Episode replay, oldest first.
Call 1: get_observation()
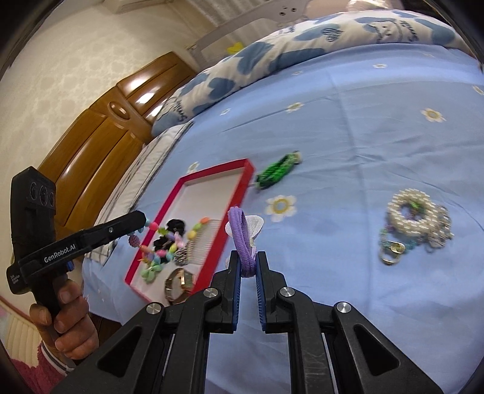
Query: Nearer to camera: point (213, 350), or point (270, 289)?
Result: Between point (213, 350) and point (270, 289), the lens is nearest to point (270, 289).
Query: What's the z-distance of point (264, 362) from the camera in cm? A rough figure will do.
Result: The photo places point (264, 362) at a depth of 13 centimeters.
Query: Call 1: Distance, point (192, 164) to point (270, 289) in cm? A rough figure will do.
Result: Taking depth into account, point (192, 164) and point (270, 289) are 50 centimeters apart.
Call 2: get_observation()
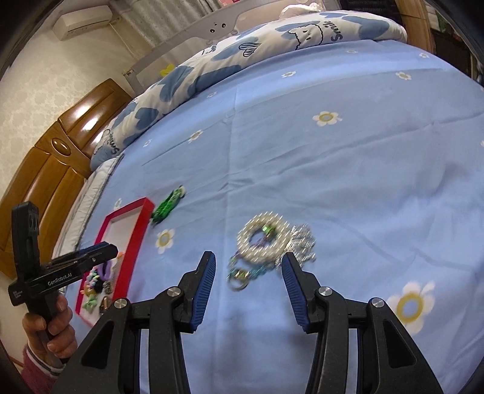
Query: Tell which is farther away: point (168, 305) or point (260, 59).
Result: As for point (168, 305) and point (260, 59), the farther away is point (260, 59).
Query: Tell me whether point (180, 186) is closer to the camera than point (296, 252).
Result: Nope
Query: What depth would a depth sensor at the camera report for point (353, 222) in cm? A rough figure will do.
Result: Looking through the camera, point (353, 222) is about 16 centimeters away.
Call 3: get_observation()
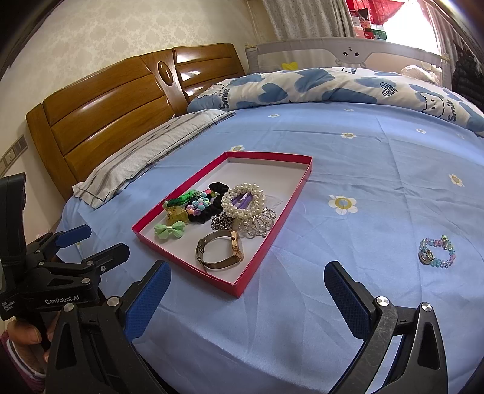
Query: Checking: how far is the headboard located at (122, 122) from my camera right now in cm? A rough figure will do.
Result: Along the camera's viewing axis, the headboard located at (122, 122) is 75 centimeters out.
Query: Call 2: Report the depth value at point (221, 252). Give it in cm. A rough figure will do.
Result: The scene depth at point (221, 252) is 22 centimeters.
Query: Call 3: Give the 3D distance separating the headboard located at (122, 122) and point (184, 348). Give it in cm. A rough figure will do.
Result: The Euclidean distance from the headboard located at (122, 122) to point (184, 348) measures 104 centimeters.
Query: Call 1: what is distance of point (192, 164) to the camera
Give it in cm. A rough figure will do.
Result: The camera sees point (192, 164) at a depth of 52 centimeters.
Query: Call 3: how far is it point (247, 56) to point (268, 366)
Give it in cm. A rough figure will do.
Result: Point (268, 366) lies at a distance from point (247, 56) of about 205 centimeters.
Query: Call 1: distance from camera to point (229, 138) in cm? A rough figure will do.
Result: The range from the camera to point (229, 138) is 48 centimeters.
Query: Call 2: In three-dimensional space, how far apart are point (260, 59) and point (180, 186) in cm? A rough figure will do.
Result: A string stretched from point (260, 59) to point (180, 186) would measure 66 centimeters.
